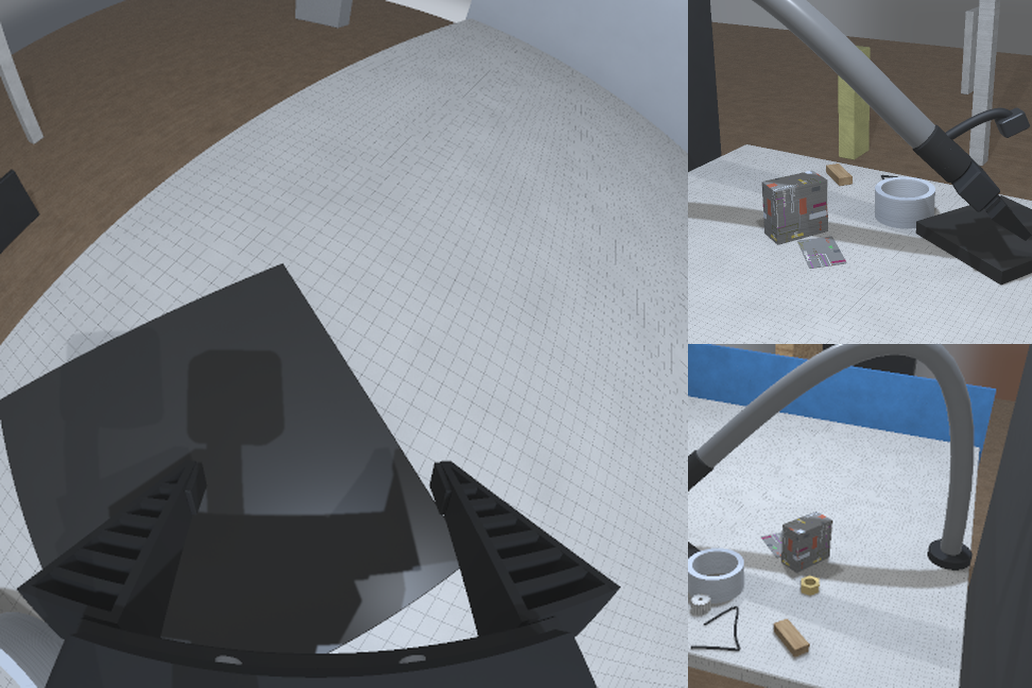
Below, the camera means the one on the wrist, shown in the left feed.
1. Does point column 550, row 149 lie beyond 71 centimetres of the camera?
No.
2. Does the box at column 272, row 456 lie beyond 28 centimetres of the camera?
No.
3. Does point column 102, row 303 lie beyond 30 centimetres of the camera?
No.
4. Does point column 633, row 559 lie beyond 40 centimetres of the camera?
No.
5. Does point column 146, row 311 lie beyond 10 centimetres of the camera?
Yes.
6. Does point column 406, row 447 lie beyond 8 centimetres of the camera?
Yes.
